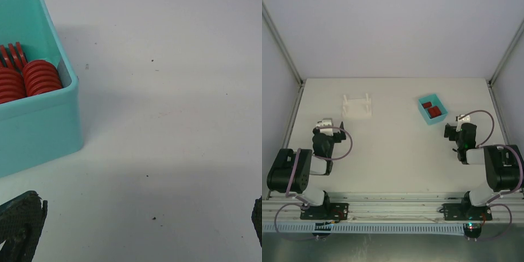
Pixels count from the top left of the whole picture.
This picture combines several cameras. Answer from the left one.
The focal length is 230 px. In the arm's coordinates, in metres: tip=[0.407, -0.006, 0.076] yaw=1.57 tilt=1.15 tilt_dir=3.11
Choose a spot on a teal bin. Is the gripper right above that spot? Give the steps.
Teal bin: at (19, 133)
Going straight down, the gripper lands at: (140, 240)
Offset right in the picture ≈ -0.073 m
Offset up in the picture ≈ 0.045 m
Picture right, in the arm's axes = (cos(yaw), sin(yaw)) = (cos(1.57), sin(1.57)) = (0.001, 1.000)
Picture up, in the arm's axes = (-sin(yaw), cos(yaw)) = (-1.000, 0.001)
Move = offset right * picture right + offset up * picture up = -0.073 * (0.001, 1.000) + 0.045 * (-1.000, 0.001) = (-0.045, -0.073) m
New position = tip + move = (0.407, -0.006) + (-0.045, -0.073) = (0.362, -0.079) m
Distance to move = sqrt((-0.045)^2 + (-0.073)^2) = 0.086 m
Lined up (within 0.02 m)? 0.086 >= 0.02, so no
